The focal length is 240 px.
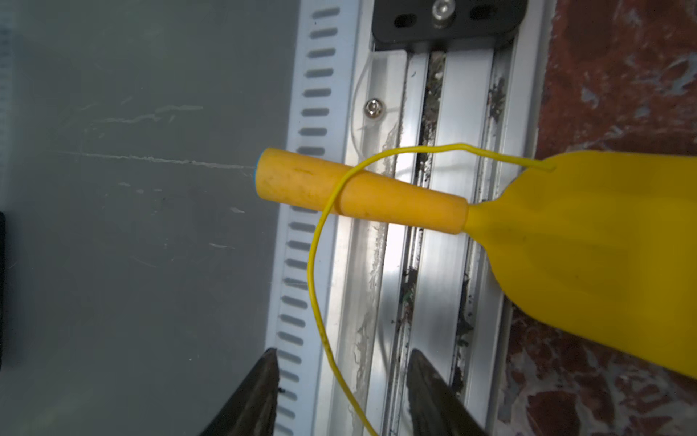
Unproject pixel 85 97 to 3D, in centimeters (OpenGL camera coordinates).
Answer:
(-22.6, 10.2, -21.8)

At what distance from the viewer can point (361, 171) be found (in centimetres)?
11.5

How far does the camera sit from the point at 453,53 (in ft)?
0.42

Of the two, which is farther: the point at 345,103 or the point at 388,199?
the point at 345,103

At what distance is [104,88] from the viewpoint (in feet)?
0.69

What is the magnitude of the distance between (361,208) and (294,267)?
0.06 m

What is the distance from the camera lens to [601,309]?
3.85 inches

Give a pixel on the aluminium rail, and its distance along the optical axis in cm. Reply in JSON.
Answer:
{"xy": [440, 273], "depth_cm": 12.9}

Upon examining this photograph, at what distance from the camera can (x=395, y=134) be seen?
0.436 feet

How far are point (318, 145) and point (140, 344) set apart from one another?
8.04 inches

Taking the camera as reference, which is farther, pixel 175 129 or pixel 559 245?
pixel 175 129

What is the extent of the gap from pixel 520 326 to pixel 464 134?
3.62 inches

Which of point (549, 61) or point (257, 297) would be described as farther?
point (257, 297)

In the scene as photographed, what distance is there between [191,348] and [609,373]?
0.24m

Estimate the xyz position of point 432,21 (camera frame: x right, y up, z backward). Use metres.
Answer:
(0.046, 0.092, -0.121)

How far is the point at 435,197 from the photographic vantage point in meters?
0.11

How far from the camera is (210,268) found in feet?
0.57

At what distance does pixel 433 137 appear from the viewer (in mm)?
131
